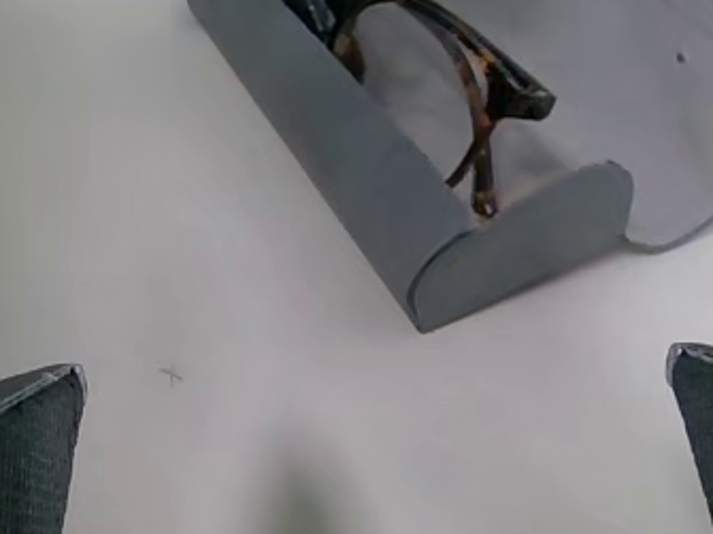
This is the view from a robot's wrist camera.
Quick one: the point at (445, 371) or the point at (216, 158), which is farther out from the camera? the point at (216, 158)
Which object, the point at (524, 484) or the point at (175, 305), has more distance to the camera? the point at (175, 305)
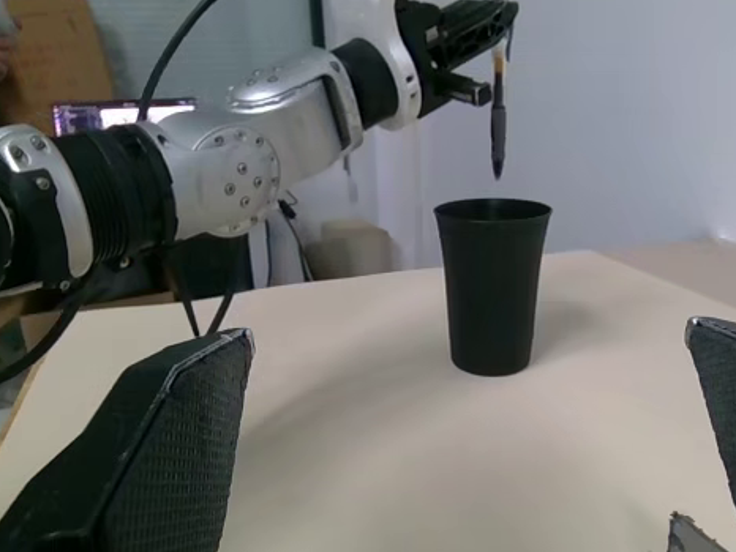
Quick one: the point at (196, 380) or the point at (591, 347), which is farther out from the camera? the point at (591, 347)
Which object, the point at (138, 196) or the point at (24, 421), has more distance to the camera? the point at (24, 421)
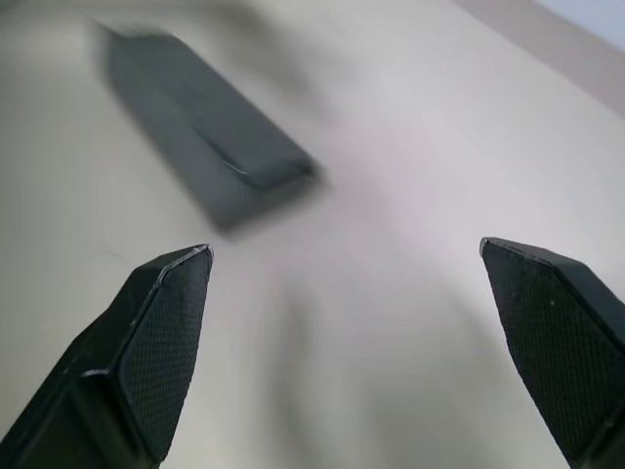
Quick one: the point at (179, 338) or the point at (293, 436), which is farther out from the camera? the point at (293, 436)
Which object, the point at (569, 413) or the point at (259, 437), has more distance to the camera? the point at (259, 437)
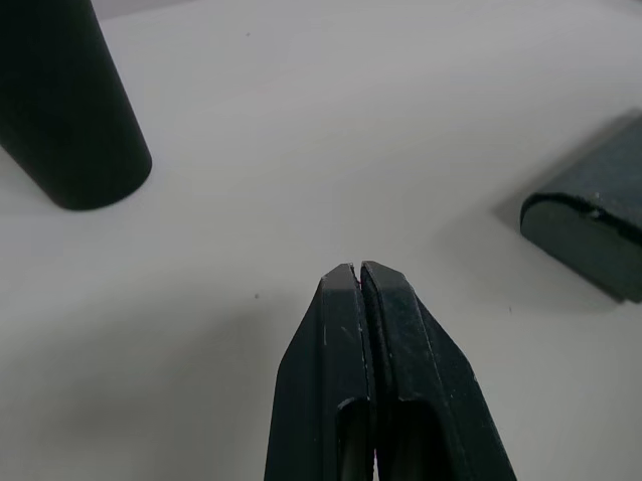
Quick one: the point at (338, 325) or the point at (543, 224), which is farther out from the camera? the point at (543, 224)
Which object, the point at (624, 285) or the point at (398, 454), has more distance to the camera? the point at (624, 285)
